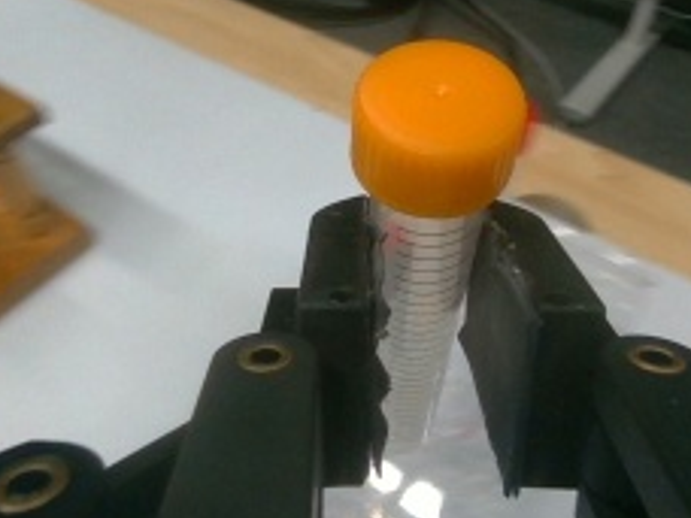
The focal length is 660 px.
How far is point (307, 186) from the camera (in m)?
0.366
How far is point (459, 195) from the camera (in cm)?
6.7
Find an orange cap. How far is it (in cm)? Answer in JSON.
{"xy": [440, 101], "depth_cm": 6.5}
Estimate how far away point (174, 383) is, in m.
0.281
